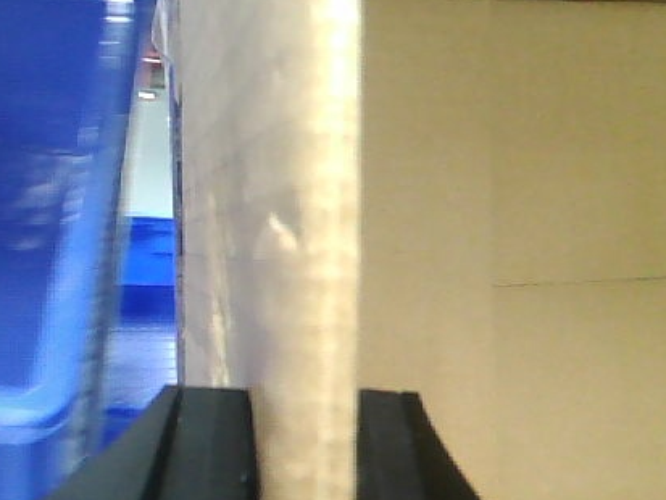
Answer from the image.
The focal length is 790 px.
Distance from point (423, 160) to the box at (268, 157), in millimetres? 247 mm
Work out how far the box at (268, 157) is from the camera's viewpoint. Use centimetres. Approximately 10.0 cm.
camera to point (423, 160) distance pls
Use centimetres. Maybe 34.1 cm.
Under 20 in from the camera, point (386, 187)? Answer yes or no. Yes
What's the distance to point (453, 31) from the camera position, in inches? Somewhere near 13.5 in.
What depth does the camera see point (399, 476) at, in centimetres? It's roughly 9.1 cm from the lens.
